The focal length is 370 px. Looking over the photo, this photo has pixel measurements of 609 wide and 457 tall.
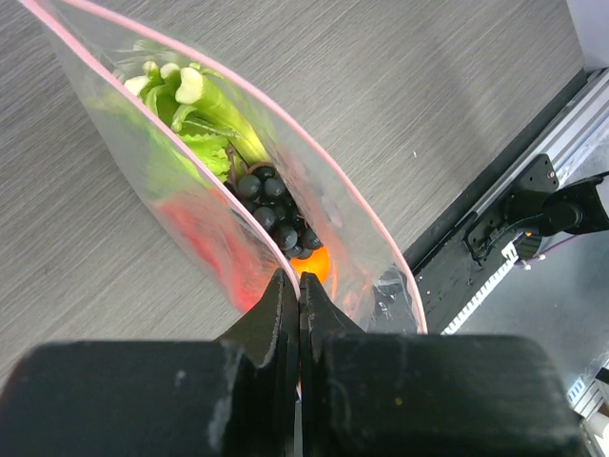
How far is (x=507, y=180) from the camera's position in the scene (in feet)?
1.84

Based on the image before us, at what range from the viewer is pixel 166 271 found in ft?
1.27

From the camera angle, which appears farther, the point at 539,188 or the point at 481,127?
the point at 539,188

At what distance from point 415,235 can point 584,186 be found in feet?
0.67

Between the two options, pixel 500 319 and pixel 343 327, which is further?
pixel 500 319

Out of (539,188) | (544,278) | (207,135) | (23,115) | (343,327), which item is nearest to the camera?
(343,327)

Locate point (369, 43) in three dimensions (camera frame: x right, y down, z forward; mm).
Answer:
(75, -220, 437)

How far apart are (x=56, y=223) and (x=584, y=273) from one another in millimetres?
824

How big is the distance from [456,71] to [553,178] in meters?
0.25

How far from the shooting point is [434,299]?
54.2 cm

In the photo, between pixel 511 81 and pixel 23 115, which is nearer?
pixel 23 115

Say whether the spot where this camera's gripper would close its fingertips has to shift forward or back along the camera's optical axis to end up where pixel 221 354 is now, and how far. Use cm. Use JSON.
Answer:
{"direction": "back", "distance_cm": 11.6}

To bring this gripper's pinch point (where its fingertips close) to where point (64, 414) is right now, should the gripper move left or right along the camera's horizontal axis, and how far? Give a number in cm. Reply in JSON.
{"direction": "left", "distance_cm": 1.6}

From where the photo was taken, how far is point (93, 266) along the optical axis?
35.9 cm

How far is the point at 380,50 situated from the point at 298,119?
0.445 feet

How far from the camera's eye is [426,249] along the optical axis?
0.53 meters

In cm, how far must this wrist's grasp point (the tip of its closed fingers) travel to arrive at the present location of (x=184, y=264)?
27.5

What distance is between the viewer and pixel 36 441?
0.094 ft

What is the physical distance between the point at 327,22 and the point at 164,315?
1.201 feet

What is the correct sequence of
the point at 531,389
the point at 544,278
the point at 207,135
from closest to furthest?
1. the point at 531,389
2. the point at 207,135
3. the point at 544,278

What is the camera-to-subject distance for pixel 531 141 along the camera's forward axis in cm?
58.9

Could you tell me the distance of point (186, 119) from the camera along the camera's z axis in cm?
17.8

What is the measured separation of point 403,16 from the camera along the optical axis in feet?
1.48

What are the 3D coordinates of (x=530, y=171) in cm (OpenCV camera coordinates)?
(34.4, -9.0, 56.7)

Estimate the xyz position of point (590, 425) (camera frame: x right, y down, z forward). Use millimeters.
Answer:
(586, 400, 761)

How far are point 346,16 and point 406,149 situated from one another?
0.17m

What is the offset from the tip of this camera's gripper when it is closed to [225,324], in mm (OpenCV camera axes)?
(-87, 88, 274)
